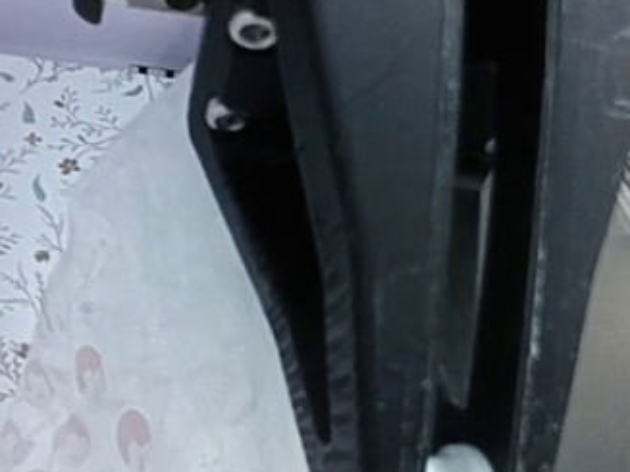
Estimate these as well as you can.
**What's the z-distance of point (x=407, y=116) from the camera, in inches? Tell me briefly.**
The range from the camera to point (x=407, y=116) is 2.3 in.

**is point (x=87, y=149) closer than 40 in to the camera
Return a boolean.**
True

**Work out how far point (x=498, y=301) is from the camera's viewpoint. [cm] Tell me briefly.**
Measured from the camera, point (x=498, y=301) is 6.5 cm away.

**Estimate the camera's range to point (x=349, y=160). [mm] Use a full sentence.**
From where the picture was taken, point (x=349, y=160) is about 57 mm away.

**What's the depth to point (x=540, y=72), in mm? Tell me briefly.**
The distance from the camera to point (x=540, y=72) is 61 mm.

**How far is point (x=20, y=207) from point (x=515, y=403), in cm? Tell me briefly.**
The 3D distance between point (x=20, y=207) and point (x=515, y=403) comes to 49.7 cm.

